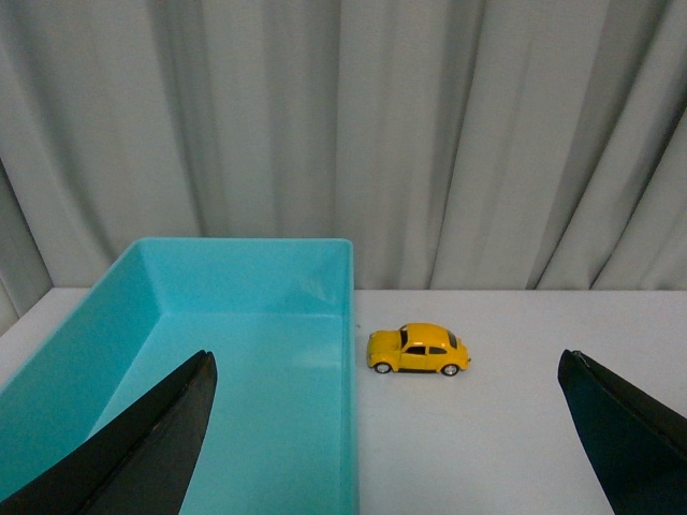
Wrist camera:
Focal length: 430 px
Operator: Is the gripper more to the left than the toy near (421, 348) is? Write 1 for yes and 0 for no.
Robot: 1
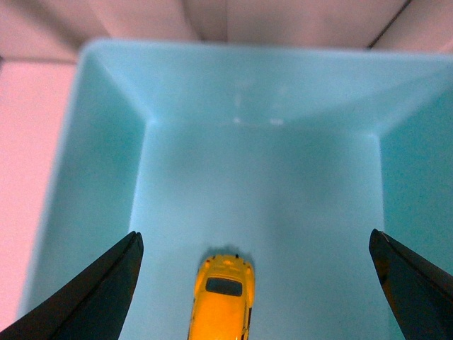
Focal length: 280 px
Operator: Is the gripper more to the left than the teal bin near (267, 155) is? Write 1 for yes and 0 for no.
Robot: 1
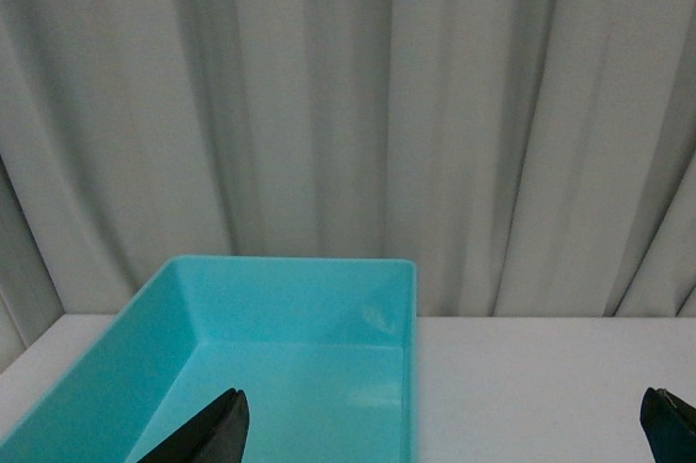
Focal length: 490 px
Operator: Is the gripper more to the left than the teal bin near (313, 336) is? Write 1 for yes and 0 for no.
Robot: 0
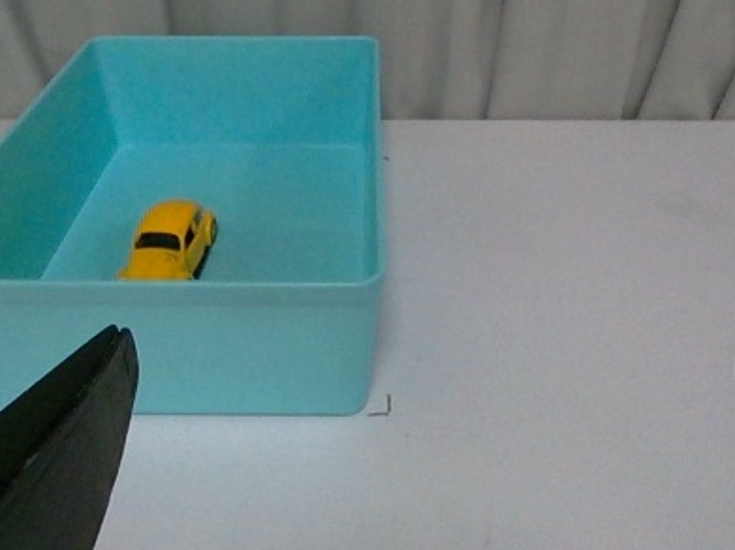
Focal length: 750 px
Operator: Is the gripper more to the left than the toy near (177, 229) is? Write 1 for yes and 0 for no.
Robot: 0
